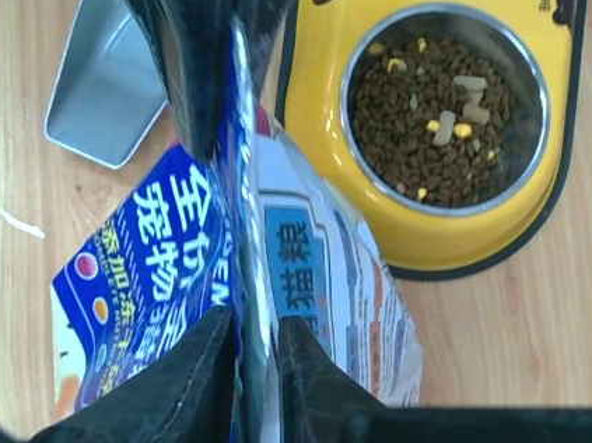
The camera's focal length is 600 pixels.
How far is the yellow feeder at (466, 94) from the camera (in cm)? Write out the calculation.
Actual size ~ 19.8 cm
Opposite edges: (282, 77), (573, 105)
Apparent size = sqrt((573 - 282)**2 + (105 - 77)**2) = 292 px
Distance from the camera = focal length * actual size / apparent size = 600 * 19.8 / 292 = 40.7 cm
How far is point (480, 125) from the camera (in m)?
0.408
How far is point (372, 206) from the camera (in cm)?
37.8
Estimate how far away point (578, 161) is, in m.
0.439
